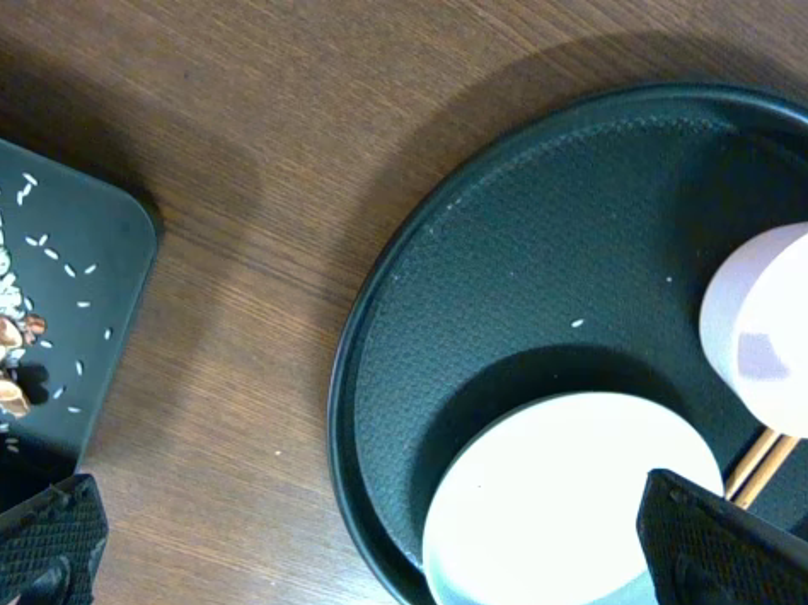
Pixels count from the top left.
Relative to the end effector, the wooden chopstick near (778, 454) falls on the right.
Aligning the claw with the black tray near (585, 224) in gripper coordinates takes 12 cm right and 2 cm down.
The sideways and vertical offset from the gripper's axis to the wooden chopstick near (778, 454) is 26 cm right and 17 cm down.
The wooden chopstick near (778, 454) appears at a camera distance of 35 cm.
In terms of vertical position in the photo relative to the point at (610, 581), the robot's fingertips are further up.
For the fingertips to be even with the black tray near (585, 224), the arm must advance 22 cm.
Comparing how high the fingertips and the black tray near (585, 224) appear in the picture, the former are lower.
